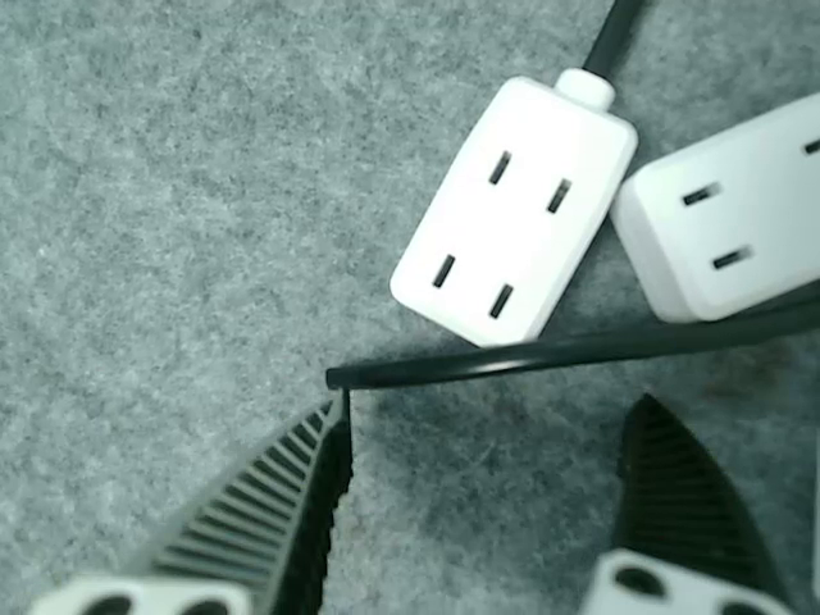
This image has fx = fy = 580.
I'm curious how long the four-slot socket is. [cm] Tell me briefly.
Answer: Around 5.6 cm long.
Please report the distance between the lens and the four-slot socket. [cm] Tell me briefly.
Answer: Roughly 10.6 cm from the viewpoint.
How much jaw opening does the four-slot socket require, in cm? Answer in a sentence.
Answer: My estimate is 3.0 cm.
